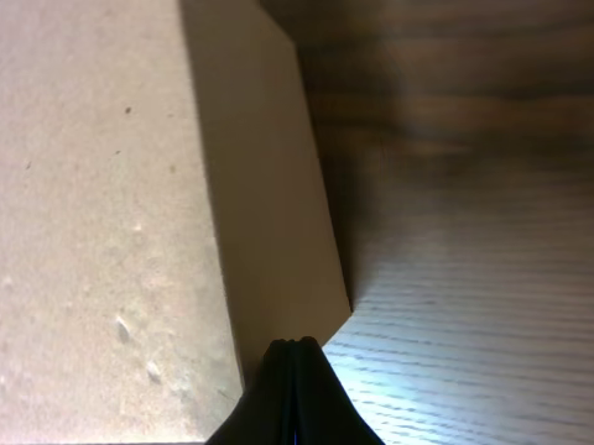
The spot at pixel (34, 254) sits 11.2 centimetres from the camera.
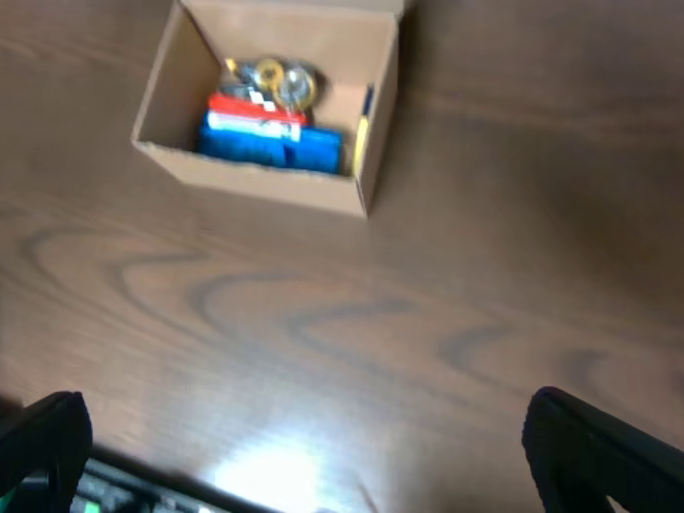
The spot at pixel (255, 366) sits 41.5 centimetres from the camera.
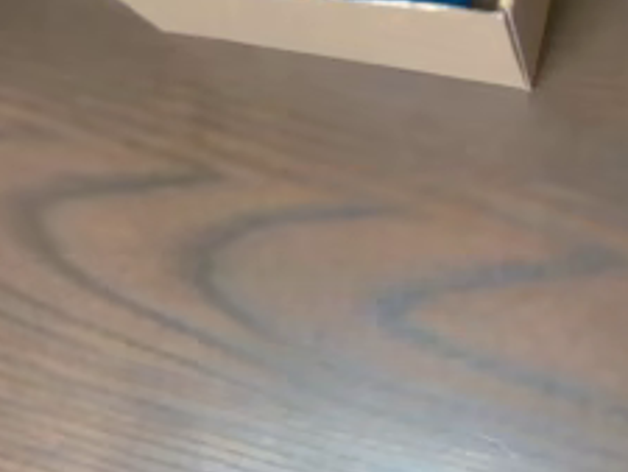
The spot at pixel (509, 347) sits 39.7 centimetres from the camera.
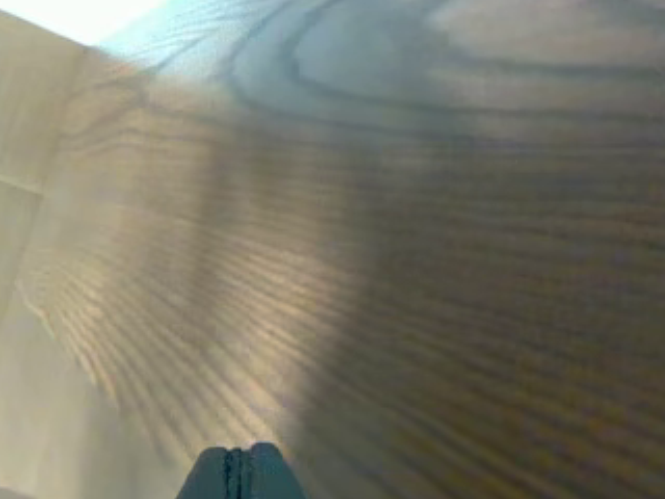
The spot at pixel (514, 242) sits 22.5 centimetres from the camera.
